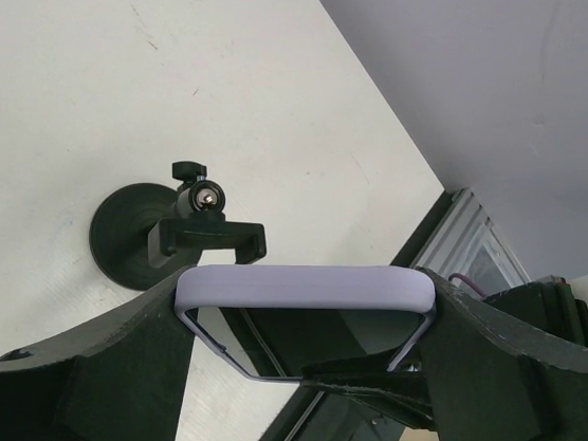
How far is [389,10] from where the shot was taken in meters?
0.643

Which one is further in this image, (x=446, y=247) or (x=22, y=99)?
(x=446, y=247)

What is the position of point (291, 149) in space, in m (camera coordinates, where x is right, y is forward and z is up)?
(-0.003, 0.556, 0.094)

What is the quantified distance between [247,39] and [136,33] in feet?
0.473

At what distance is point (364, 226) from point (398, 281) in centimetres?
49.1

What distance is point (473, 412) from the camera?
91 millimetres

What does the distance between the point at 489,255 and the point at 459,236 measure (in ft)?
0.280

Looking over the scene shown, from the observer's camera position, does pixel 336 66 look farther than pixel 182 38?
Yes

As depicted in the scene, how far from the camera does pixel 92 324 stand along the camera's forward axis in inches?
3.77

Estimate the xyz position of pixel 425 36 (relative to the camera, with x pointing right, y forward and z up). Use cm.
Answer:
(20.3, 63.3, 28.4)

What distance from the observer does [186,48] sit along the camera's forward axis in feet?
1.661

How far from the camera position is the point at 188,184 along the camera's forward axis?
1.000 ft

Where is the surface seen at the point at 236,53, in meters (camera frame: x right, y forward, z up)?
(-0.074, 0.542, 0.216)

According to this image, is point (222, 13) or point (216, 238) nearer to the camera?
point (216, 238)

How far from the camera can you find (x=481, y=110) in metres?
0.646

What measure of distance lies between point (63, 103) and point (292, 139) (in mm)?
266

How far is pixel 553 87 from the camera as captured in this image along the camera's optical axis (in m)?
0.561

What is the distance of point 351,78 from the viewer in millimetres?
646

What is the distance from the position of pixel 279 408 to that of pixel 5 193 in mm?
353

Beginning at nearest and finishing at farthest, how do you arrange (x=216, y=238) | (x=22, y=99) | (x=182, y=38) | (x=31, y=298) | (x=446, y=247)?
(x=216, y=238) → (x=31, y=298) → (x=22, y=99) → (x=182, y=38) → (x=446, y=247)

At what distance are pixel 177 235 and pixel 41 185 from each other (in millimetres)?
217

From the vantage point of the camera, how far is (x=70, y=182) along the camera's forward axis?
40.8cm

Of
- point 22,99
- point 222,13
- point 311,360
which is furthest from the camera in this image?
point 222,13
